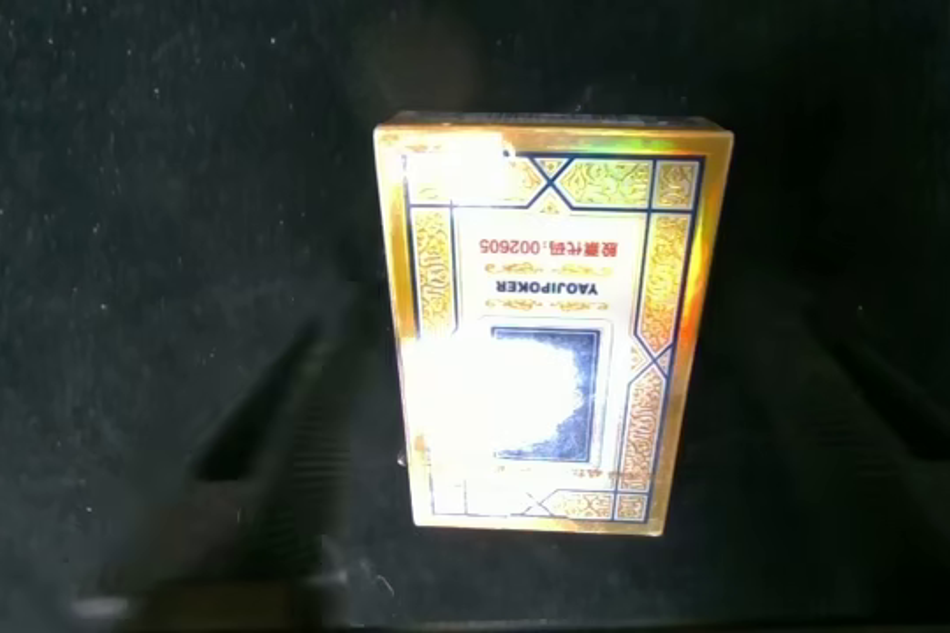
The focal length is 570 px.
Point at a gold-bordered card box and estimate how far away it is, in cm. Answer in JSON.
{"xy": [551, 210], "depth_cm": 9.9}
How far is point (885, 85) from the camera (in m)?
0.104
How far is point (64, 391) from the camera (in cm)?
14.7
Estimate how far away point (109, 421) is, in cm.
15.1
